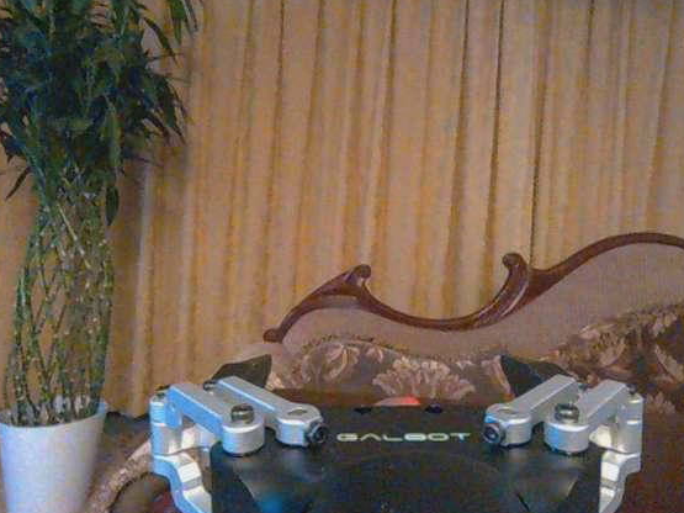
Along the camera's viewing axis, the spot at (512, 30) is 2202 millimetres out.
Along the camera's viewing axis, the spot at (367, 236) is 2294 millimetres out.
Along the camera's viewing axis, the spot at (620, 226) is 2250 millimetres out.
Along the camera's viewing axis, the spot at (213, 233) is 2351 millimetres out.
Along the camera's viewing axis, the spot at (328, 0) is 2266 millimetres out.
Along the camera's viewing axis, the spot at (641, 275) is 1686 millimetres out.
